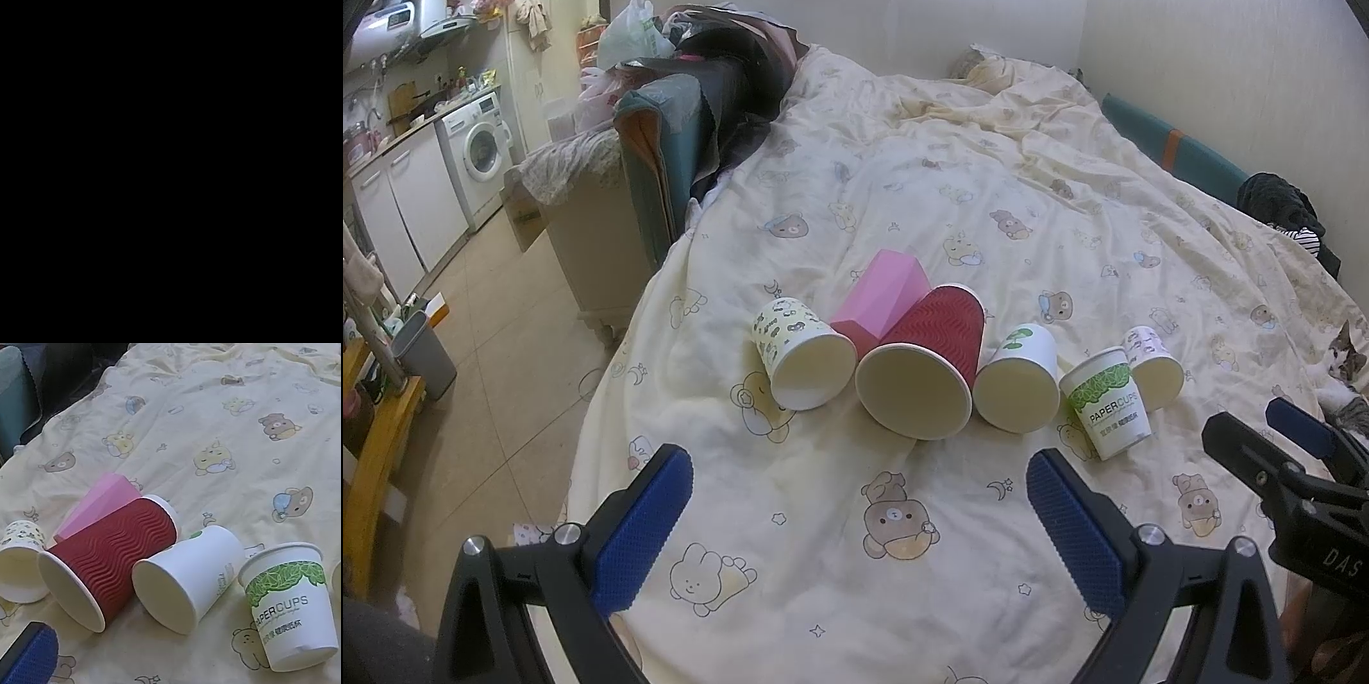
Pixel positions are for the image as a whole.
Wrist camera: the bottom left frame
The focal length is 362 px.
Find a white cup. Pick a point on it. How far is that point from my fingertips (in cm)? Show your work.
Where the fingertips would meet: at (208, 622), depth: about 12.9 cm
White cup: at (188, 586), depth: about 26.2 cm
Forward = object depth - fingertip depth = 26.2 - 12.9 = 13.3 cm
Right of the fingertips: about -1.4 cm
Down from the fingertips: about 1.0 cm
Total distance = sqrt(forward^2 + right^2 + down^2) = sqrt(13.3^2 + (-1.4)^2 + 1.0^2) = 13.4 cm
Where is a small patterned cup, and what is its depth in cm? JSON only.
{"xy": [18, 559], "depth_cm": 31.8}
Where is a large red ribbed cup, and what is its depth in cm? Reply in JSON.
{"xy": [108, 563], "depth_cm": 29.2}
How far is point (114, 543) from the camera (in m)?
0.305
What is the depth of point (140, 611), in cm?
32.3
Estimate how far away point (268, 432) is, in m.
0.512
